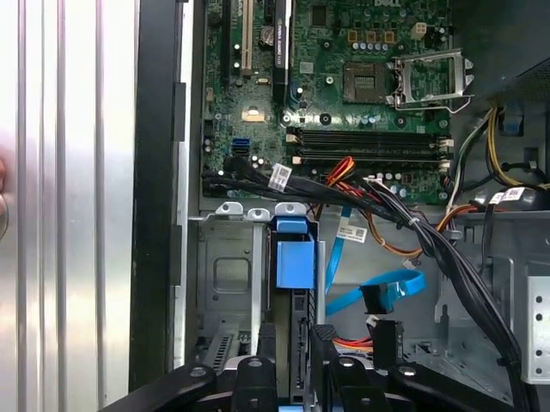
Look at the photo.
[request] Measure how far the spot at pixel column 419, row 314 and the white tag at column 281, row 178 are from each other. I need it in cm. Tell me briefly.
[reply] That's roughly 21.5cm.
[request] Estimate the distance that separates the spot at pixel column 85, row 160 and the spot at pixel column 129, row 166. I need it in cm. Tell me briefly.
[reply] I'd say 4.5cm.
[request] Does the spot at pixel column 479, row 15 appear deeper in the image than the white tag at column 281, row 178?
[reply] yes
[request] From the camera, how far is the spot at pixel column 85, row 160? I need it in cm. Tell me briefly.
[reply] It's roughly 34.6cm from the lens.
